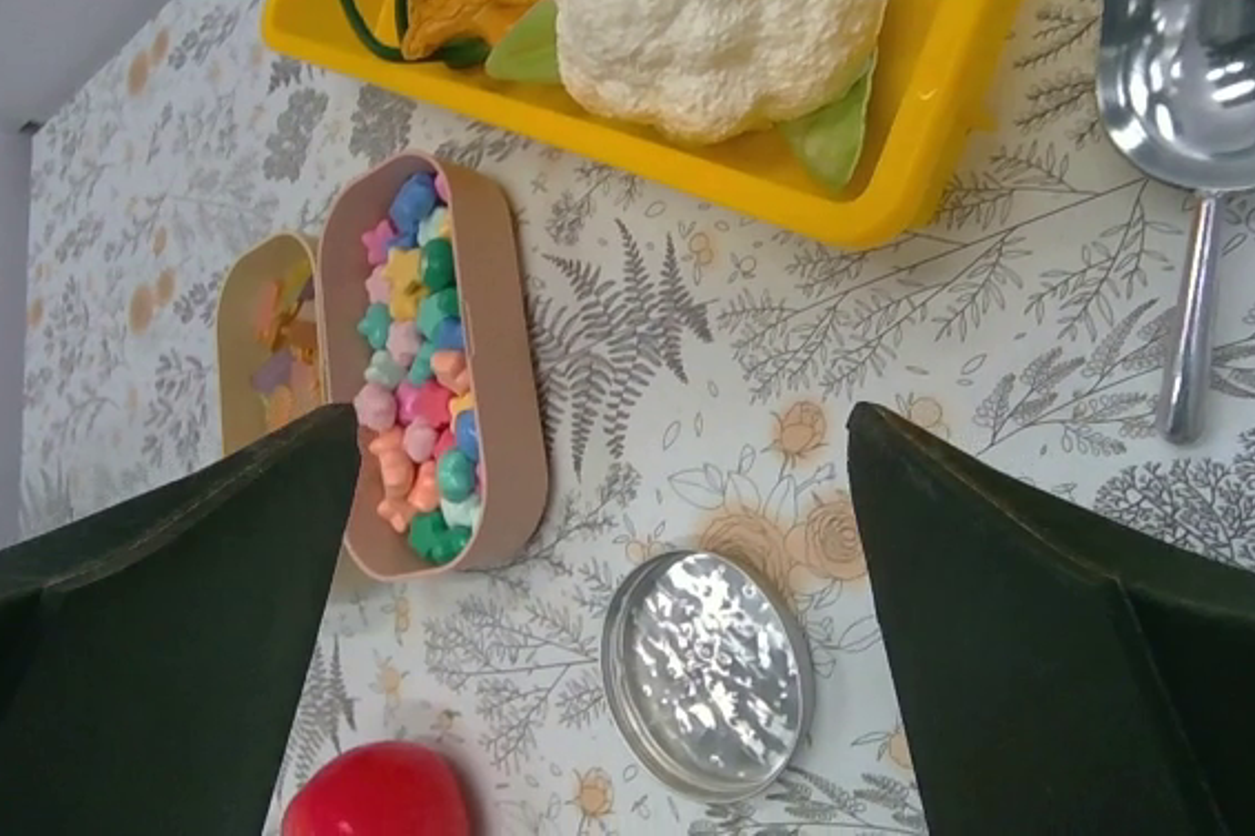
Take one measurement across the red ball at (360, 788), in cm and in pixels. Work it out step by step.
Real span ≈ 6.5 cm
Opposite edges: (302, 788), (460, 788)
Apparent span = 460 - 302 = 158 px
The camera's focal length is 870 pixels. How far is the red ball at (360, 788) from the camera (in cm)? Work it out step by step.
Distance from the camera = focal length * real span / apparent span = 870 * 6.5 / 158 = 35.8 cm
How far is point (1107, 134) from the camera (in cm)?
23.3
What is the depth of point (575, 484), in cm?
37.0
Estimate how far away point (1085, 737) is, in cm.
7.4
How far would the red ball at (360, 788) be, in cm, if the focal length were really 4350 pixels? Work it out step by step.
Distance from the camera = focal length * real span / apparent span = 4350 * 6.5 / 158 = 179.0 cm
